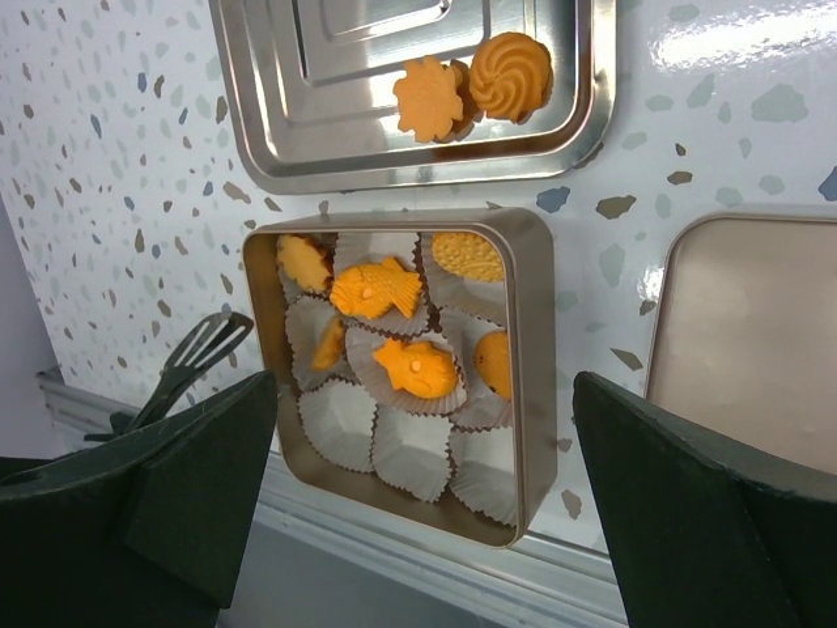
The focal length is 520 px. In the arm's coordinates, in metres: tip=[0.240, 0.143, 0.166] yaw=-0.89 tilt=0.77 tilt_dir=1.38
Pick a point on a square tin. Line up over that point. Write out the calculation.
Square tin: pixel (534, 391)
Going straight down, the gripper lands at: (583, 278)
Gap right in the image ≈ -0.012 m
Gap up in the image ≈ -0.057 m
Image right, in the arm's axes = (cos(yaw), sin(yaw)) = (cos(-0.89), sin(-0.89)) = (0.629, -0.777)
Image up, in the arm's axes = (-sin(yaw), cos(yaw)) = (0.777, 0.629)
Move = gap right × image right + gap up × image up = -0.012 × (0.629, -0.777) + (-0.057) × (0.777, 0.629) = (-0.052, -0.027) m
Target = tip + move = (0.240, 0.143) + (-0.052, -0.027) = (0.188, 0.116) m
Length of the move = √((-0.052)² + (-0.027)²) = 0.059 m
Lined up to begin with (within 0.02 m)? 0.059 ≥ 0.02, so no
